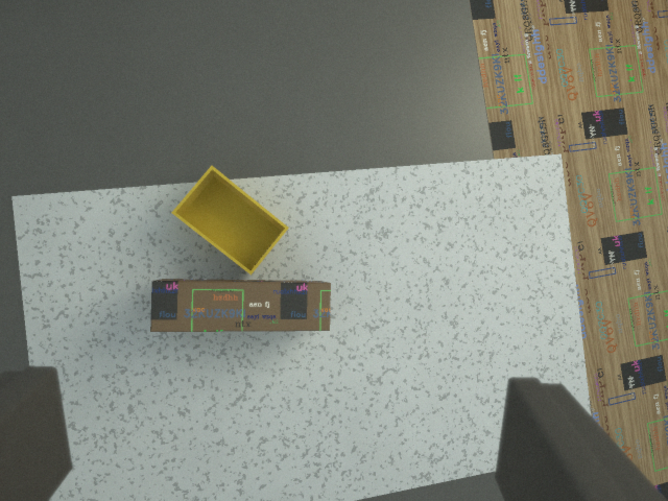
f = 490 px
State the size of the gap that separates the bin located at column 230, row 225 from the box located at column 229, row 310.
approximately 0.4 cm

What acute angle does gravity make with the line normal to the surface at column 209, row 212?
approximately 0°

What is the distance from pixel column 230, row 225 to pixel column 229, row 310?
approximately 7.5 cm

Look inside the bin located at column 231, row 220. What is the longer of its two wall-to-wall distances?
approximately 6.4 cm

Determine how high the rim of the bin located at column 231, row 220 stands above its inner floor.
approximately 2.9 cm

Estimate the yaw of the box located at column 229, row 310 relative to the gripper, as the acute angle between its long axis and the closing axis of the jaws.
approximately 0°

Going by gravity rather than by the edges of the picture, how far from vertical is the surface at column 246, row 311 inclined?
approximately 90°

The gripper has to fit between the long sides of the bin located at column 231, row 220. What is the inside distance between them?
approximately 3.8 cm

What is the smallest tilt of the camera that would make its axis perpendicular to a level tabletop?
approximately 11°

